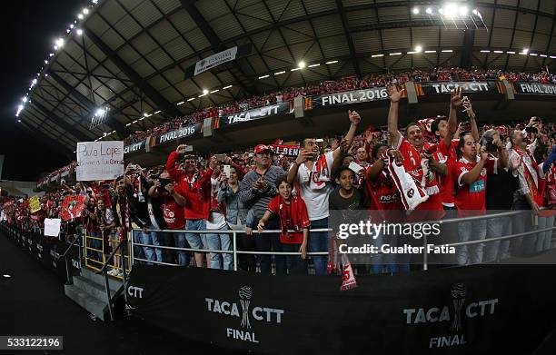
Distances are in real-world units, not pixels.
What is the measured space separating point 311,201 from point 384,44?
1624cm

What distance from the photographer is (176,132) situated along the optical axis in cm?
1956

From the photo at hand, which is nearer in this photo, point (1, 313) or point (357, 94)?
point (1, 313)

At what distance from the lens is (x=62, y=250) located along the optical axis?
25.5 ft

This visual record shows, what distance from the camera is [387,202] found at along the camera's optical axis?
3.19m

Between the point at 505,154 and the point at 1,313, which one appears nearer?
the point at 505,154

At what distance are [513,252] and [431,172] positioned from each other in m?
1.20

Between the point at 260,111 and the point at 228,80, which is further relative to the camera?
the point at 228,80

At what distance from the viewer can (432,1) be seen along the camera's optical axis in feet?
46.6

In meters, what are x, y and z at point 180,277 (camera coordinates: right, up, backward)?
(-1.25, -1.28, -4.13)

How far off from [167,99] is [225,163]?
1954 cm

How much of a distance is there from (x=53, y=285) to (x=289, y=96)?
42.7ft

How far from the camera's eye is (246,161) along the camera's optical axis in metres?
6.62

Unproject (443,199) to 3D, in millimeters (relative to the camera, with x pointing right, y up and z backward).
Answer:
(1683, -221, -3271)

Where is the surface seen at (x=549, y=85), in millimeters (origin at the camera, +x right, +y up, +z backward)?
(12866, 4353, -15289)

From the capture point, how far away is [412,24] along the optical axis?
618 inches

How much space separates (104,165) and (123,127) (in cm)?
2422

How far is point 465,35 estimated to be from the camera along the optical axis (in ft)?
53.7

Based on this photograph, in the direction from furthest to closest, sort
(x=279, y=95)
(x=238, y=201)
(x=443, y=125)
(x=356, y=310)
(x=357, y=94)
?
1. (x=279, y=95)
2. (x=357, y=94)
3. (x=238, y=201)
4. (x=443, y=125)
5. (x=356, y=310)

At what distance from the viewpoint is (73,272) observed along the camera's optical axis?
23.5 ft

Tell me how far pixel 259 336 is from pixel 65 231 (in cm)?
866

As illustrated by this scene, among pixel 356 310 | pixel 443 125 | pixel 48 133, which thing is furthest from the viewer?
pixel 48 133

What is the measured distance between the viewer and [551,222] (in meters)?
3.81
